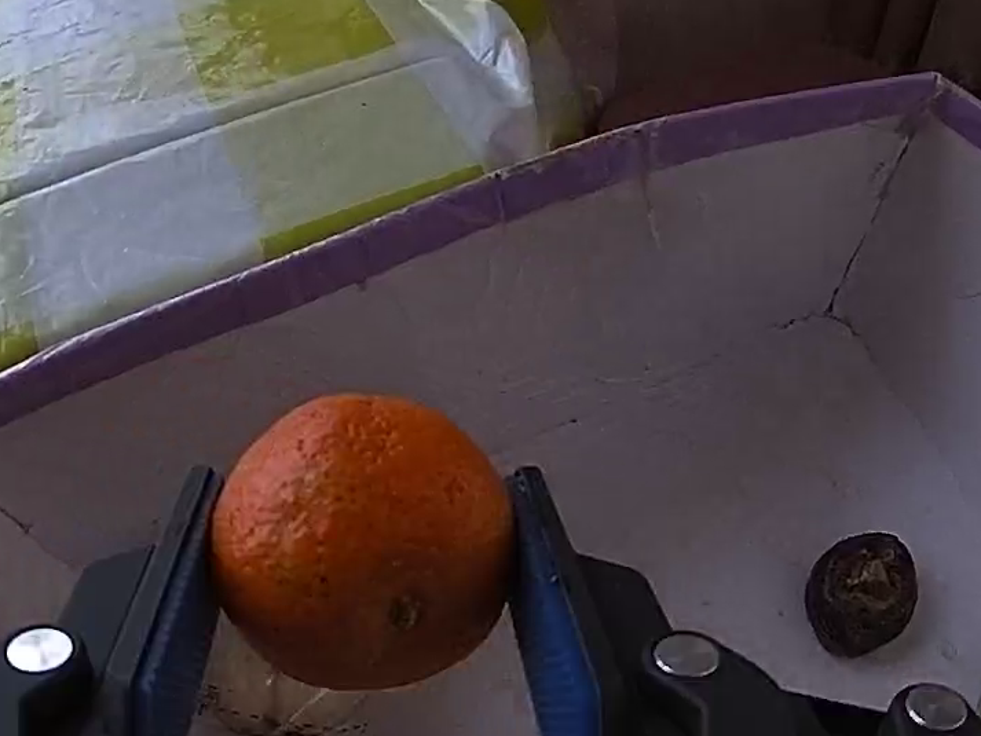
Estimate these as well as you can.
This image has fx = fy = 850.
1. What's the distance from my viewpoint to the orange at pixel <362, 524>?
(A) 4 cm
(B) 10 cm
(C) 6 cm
B
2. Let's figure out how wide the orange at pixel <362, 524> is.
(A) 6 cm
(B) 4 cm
B
